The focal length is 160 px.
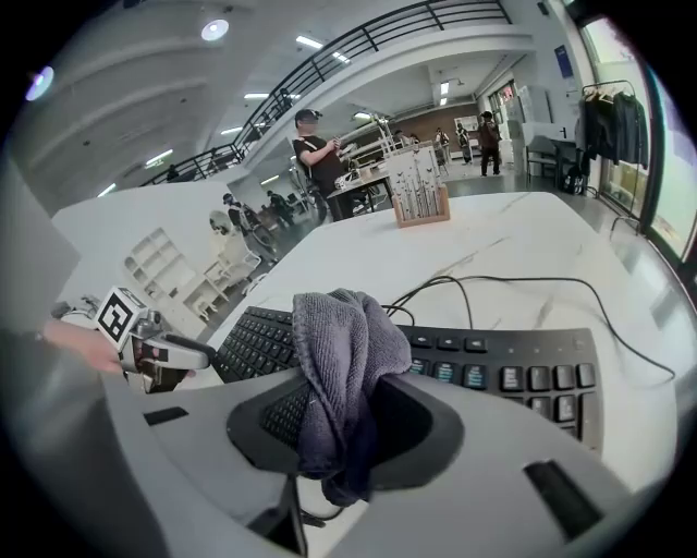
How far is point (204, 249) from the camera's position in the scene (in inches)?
99.55

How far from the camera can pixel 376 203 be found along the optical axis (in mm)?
3202

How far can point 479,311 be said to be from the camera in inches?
4.98

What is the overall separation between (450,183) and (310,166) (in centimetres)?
326.4

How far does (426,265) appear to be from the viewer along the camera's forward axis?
204 mm

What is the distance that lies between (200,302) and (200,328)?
0.458 meters

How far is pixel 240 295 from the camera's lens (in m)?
2.530

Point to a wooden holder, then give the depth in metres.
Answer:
(422, 204), 0.275 metres

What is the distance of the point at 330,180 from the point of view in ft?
4.769

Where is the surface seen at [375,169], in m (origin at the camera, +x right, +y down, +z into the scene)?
(0.313, -1.377, 1.730)

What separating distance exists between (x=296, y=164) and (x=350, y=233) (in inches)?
65.60

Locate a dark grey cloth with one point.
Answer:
(343,359)

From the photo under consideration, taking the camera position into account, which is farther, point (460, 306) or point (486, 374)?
point (460, 306)

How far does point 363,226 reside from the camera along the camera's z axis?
0.403 meters

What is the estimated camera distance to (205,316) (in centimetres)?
234.0

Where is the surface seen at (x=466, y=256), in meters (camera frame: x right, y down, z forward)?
(0.151, -0.035, 0.183)

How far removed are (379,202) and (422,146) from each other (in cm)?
333.5

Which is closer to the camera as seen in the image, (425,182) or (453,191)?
(425,182)

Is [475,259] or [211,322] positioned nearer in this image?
[475,259]
